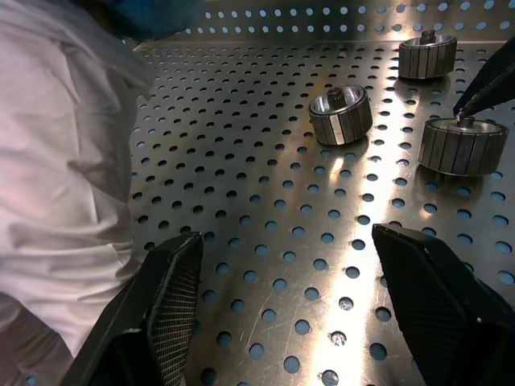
Reading the picture as a north-up map, is the metal roller at (340, 114) further south than the ribbed roller at (426, 56)? -> yes
If the aim is to nudge the metal roller at (340, 114) so it ends up further from the ribbed roller at (426, 56), should the gripper contact the metal roller at (340, 114) on its right or left side from the camera's perspective? -> right
If sunlight bounced off a mirror at the metal roller at (340, 114) and landed on the ribbed roller at (426, 56), which way in the frame would the reflected light travel, left or right? -> right
